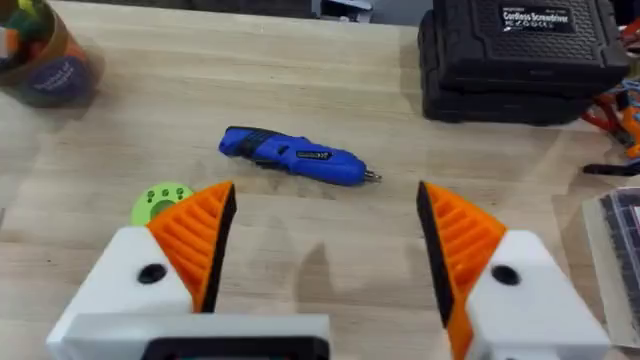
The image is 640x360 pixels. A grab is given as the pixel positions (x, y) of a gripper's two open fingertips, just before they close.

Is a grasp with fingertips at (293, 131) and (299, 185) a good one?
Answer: Yes

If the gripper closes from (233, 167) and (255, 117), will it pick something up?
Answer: No

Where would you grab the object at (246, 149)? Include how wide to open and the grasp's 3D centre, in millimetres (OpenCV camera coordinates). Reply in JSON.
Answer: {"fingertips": [[286, 180], [301, 134]], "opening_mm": 73, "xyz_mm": [-42, -26, 516]}

